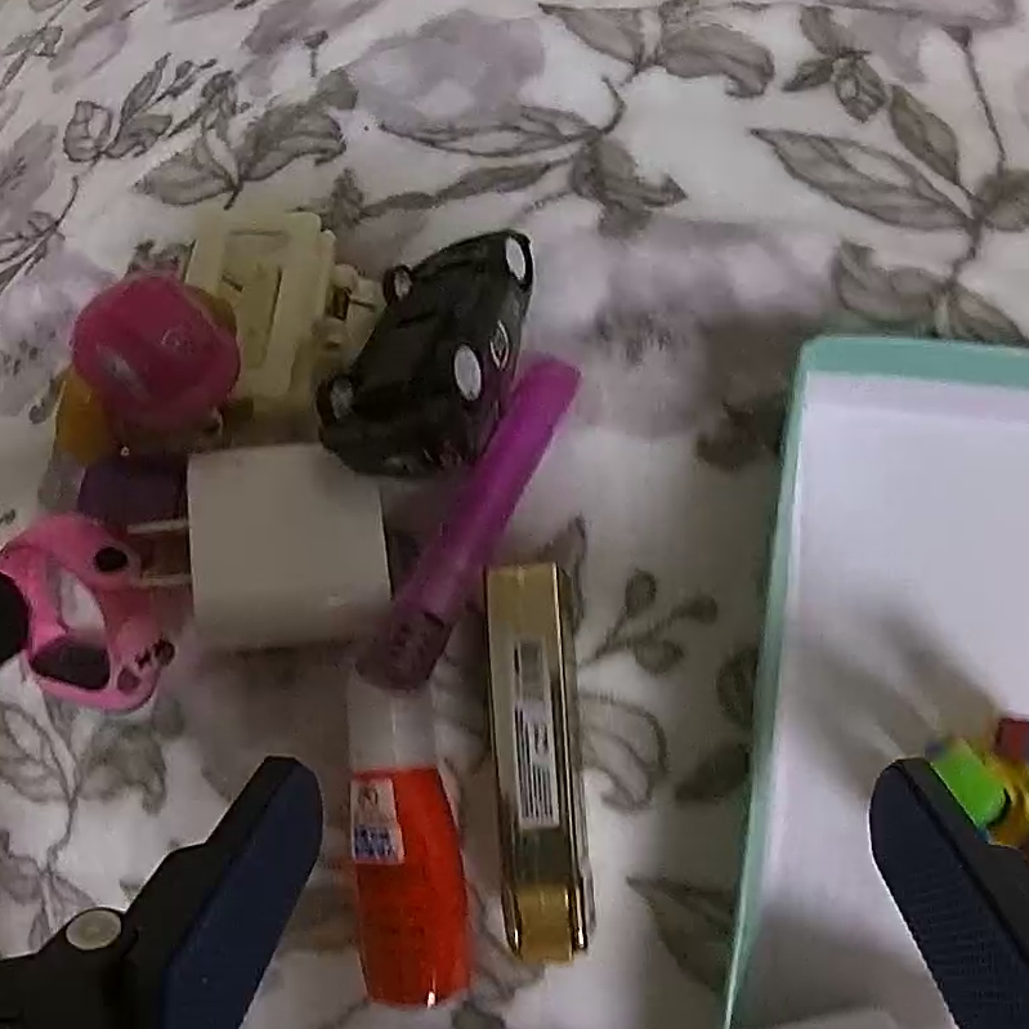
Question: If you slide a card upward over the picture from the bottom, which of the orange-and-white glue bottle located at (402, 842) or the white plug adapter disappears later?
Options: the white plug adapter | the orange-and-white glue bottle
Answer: the white plug adapter

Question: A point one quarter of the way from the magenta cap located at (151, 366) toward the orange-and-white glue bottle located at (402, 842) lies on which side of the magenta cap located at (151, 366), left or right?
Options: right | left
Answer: right

